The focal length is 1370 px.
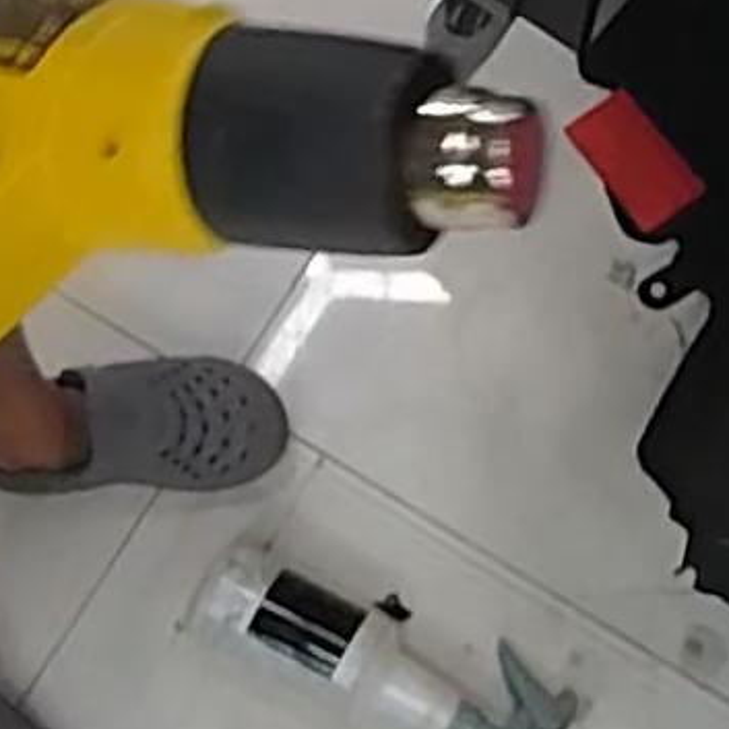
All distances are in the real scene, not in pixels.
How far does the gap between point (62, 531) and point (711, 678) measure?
0.564 m

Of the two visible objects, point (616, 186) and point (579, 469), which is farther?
point (579, 469)

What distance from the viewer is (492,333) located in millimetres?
1267

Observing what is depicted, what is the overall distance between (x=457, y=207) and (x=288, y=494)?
0.891 meters

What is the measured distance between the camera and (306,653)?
1109 mm

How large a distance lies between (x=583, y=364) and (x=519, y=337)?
63 millimetres

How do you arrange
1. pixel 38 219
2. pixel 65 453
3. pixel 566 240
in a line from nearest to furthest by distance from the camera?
1. pixel 38 219
2. pixel 65 453
3. pixel 566 240

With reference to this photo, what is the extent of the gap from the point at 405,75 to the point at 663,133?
668 mm

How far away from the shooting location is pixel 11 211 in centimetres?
37.4

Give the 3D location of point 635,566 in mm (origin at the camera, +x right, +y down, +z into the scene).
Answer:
(233, 172, 1192)

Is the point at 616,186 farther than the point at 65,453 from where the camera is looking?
No

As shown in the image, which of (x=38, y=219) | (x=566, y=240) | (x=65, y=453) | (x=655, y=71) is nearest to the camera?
(x=38, y=219)

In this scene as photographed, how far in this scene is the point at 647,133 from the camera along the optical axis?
39.18 inches

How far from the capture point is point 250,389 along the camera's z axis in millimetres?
1183

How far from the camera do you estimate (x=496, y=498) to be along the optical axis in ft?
4.003

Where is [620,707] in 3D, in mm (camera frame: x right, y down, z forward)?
(212, 281, 1154)

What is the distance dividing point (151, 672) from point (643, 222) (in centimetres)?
55.0

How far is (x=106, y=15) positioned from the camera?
0.377m

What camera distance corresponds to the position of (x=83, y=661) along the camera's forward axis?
3.840 ft

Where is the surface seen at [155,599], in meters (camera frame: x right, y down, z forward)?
(-0.176, 0.198, 1.187)

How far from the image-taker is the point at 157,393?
1183 mm

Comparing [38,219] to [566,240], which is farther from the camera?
[566,240]

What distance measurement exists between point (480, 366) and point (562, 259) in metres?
0.126
